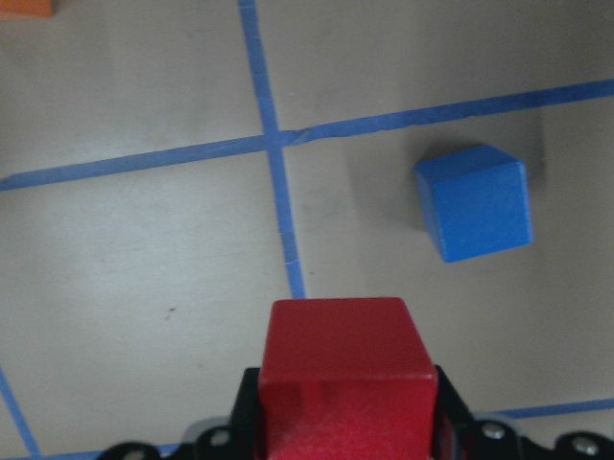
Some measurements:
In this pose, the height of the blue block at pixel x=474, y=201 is 0.05 m.
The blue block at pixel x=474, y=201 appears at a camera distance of 0.24 m.
